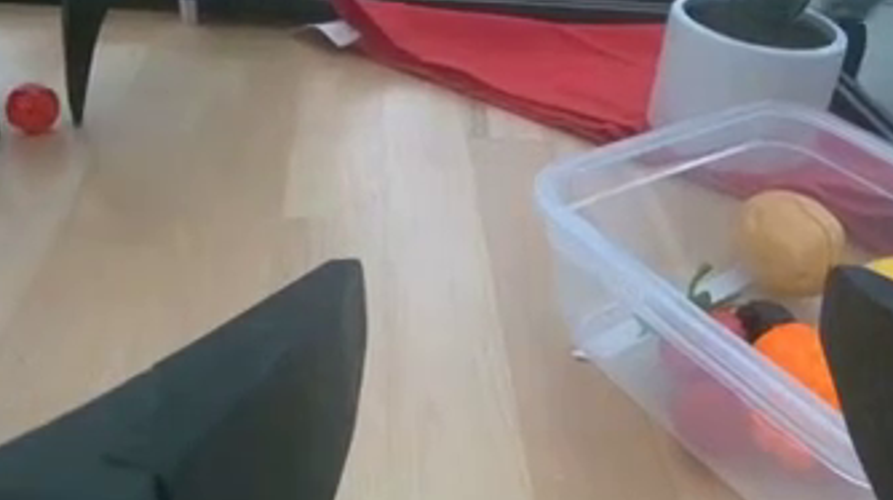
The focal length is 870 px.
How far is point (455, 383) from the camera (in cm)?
32.7
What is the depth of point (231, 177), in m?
0.427
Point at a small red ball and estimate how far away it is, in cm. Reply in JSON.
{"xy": [33, 102], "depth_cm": 43.3}
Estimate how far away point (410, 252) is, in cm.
39.2
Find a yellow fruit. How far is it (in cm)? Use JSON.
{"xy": [787, 225], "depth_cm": 37.0}
